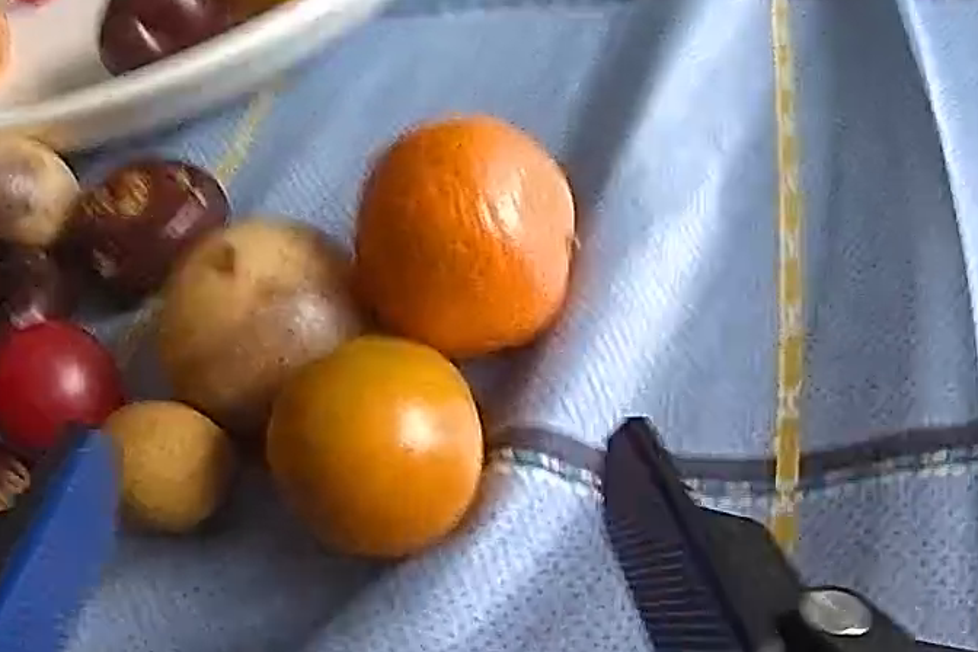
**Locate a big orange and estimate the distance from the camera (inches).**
463,233, 6 inches

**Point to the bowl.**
358,8

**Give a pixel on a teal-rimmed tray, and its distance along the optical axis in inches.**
teal-rimmed tray not found

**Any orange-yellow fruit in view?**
yes

